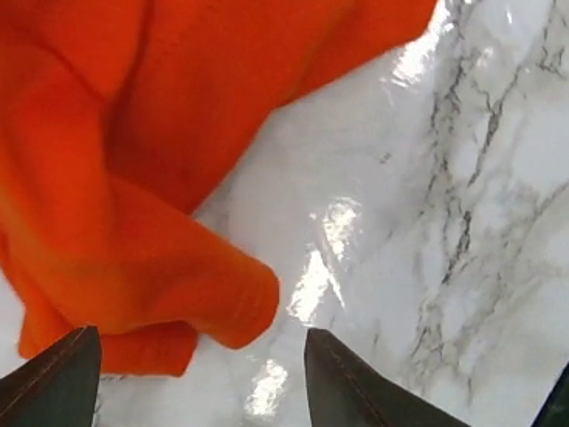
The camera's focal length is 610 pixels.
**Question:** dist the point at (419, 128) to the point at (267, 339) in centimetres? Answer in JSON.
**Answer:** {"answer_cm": 10.2}

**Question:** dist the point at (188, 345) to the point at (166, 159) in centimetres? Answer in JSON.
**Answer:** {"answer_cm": 7.0}

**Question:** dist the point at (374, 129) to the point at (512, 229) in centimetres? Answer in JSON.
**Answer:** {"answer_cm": 7.0}

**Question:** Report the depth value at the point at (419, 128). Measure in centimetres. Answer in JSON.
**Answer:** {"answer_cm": 24.3}

